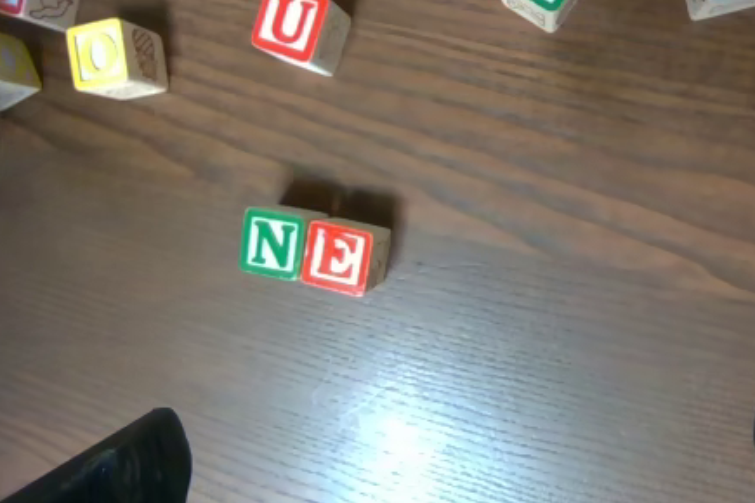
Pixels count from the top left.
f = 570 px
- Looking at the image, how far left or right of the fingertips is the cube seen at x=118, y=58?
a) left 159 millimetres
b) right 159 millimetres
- a) left 159 millimetres
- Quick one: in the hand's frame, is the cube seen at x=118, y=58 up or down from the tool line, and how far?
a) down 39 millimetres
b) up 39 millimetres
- b) up 39 millimetres
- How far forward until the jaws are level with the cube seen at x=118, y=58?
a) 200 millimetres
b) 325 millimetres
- a) 200 millimetres
